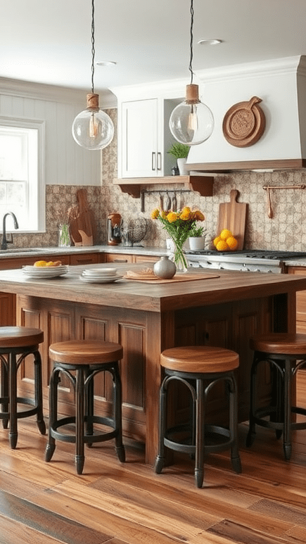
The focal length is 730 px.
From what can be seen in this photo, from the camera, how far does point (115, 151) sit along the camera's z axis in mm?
8127

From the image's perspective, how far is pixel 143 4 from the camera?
179 inches

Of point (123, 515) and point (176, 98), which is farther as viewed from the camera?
point (176, 98)

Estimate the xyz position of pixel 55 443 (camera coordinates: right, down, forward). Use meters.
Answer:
(-0.50, 0.88, 3.74)

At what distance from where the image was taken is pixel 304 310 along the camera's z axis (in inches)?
229

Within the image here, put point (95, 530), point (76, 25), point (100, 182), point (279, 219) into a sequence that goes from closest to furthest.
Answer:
point (95, 530)
point (76, 25)
point (279, 219)
point (100, 182)

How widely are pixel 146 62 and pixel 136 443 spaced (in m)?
3.62

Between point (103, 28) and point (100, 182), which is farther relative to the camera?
point (100, 182)

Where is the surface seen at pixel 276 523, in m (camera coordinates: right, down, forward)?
(0.49, 1.00, 2.92)

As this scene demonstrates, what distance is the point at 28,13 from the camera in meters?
4.71

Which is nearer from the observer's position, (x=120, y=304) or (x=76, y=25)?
(x=120, y=304)

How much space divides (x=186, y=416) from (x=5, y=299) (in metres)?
2.97

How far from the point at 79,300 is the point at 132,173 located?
13.2 feet

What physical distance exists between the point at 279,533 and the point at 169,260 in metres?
1.74

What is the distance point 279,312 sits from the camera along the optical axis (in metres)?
4.38

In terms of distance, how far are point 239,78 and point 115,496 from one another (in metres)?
4.29

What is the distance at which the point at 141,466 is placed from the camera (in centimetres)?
358

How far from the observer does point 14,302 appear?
6.46 metres

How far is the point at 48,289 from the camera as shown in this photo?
3.76 m

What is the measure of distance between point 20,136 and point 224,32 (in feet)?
9.97

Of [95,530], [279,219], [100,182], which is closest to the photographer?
[95,530]

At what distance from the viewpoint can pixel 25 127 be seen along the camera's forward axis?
7455mm

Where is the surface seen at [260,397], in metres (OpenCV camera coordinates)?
(0.63, 0.73, 4.29)
